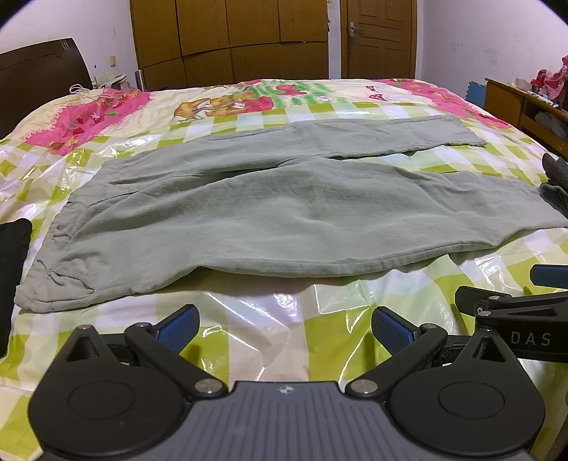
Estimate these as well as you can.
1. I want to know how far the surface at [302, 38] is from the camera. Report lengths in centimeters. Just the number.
179.3
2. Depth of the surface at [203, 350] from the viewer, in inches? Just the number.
6.6
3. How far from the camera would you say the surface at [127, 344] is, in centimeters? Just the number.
8.2
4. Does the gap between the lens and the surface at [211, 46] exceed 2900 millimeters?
no
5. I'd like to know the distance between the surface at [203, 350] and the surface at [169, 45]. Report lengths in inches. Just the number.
100.9
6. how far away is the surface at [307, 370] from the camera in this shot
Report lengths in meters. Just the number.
0.157
